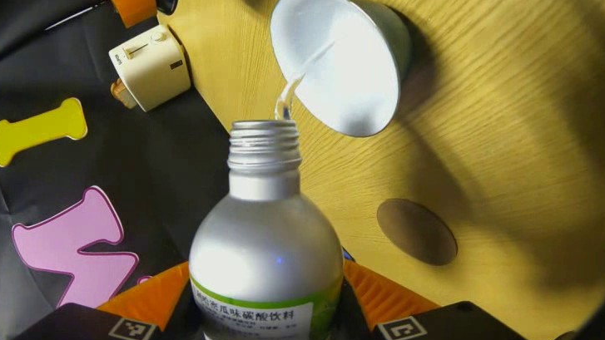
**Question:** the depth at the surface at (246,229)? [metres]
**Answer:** 0.088 m

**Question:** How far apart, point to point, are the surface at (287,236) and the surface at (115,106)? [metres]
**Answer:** 0.641 m

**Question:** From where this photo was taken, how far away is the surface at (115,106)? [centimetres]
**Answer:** 50.9 cm

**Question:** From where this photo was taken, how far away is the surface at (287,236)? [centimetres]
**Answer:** 8.9 cm

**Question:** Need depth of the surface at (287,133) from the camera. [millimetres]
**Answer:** 95 mm

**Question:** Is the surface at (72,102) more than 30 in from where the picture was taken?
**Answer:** nope

